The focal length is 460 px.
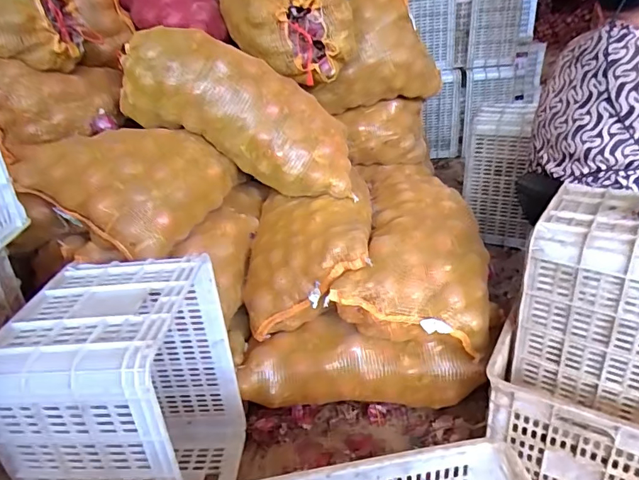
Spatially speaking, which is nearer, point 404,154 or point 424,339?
point 424,339

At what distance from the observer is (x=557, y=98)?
1227mm

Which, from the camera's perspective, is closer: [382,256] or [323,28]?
[382,256]

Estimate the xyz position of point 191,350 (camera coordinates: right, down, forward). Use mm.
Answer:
(-292, 252, 1058)

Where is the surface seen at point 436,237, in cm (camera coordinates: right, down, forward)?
(29.5, -0.6, 117.3)

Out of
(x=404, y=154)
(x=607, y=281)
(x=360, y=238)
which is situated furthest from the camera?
(x=404, y=154)

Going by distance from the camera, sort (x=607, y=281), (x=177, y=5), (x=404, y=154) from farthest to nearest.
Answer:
(x=404, y=154) > (x=177, y=5) > (x=607, y=281)

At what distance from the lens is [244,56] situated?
51.92 inches

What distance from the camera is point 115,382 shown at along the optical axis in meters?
0.663

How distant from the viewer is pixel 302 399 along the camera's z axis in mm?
1162

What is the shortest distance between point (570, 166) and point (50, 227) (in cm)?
134.9

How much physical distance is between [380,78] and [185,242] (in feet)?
2.713

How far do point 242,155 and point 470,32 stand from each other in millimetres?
1867

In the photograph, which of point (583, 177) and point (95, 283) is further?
point (583, 177)

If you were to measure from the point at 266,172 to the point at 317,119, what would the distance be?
0.219 m

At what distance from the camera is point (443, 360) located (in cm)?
113.4

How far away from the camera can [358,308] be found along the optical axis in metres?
1.048

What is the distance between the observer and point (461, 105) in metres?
2.738

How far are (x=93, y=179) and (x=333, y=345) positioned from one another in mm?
708

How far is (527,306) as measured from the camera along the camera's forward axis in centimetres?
95.7

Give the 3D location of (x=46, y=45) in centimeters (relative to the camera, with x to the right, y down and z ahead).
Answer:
(-70.4, -50.3, 119.7)

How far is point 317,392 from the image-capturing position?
1155 millimetres

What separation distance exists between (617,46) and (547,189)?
0.364 m
